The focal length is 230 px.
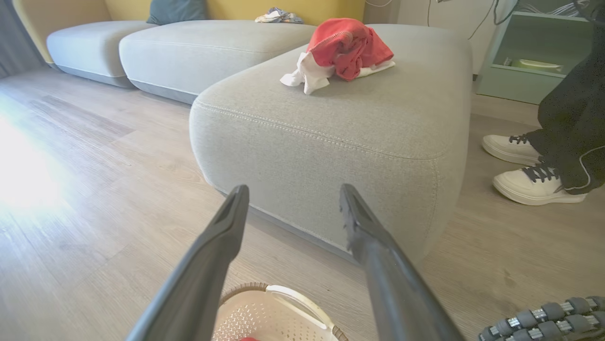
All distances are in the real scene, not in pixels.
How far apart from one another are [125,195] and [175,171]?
0.551ft

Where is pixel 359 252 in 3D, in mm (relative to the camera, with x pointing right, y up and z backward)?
(22, -33, -88)

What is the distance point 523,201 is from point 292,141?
0.760 meters

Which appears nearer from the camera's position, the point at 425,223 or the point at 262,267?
the point at 425,223

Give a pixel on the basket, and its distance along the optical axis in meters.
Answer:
[274, 308], 0.378 meters

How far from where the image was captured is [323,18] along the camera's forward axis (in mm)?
1178

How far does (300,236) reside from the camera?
1.828 feet

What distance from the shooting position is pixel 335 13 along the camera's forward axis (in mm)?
1139

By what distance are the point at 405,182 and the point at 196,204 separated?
613mm

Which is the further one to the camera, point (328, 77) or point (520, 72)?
point (520, 72)

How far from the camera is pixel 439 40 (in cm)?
75.7

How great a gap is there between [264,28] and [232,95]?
735mm

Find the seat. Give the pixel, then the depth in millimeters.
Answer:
(331,123), 374 millimeters

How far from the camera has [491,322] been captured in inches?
17.50

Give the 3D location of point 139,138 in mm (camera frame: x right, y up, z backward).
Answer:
(-722, 118, -1030)

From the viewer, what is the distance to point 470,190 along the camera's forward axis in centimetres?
73.8

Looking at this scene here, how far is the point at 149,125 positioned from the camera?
112.1 centimetres

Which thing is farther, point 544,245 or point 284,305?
point 544,245

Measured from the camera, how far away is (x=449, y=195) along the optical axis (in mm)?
348
